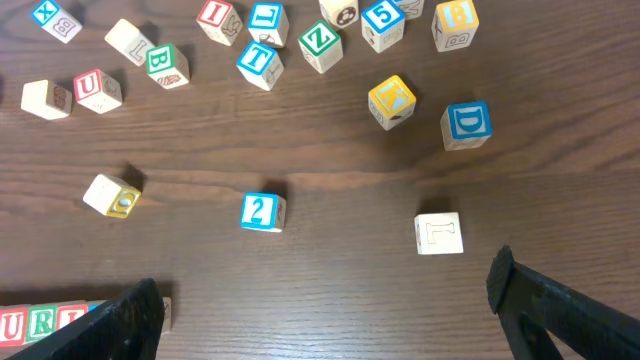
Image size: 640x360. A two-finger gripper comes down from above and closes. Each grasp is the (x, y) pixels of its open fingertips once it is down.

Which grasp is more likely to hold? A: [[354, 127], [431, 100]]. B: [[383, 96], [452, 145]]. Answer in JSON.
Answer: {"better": "A", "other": "finger_hits_object"}

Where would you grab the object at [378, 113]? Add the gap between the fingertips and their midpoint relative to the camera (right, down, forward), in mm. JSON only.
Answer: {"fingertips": [[389, 74], [389, 145]], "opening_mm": 69, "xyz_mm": [66, -64, 296]}

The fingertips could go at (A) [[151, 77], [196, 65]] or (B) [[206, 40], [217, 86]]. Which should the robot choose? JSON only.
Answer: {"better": "A", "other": "misses"}

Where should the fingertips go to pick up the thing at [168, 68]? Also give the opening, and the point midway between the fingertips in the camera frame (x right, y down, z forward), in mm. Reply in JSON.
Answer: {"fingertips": [[166, 98], [180, 46]], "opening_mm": 61, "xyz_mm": [-153, -114, 345]}

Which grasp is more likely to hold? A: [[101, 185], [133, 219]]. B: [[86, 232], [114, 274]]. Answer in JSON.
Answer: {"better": "A", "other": "misses"}

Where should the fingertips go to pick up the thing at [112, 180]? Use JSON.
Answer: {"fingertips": [[106, 218], [134, 174]]}

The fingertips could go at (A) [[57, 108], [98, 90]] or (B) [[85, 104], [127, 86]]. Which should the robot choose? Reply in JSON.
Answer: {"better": "B", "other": "finger_hits_object"}

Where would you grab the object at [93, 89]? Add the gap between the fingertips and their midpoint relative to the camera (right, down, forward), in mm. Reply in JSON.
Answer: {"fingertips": [[84, 113], [129, 82]], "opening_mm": 60, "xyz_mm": [-230, -88, 352]}

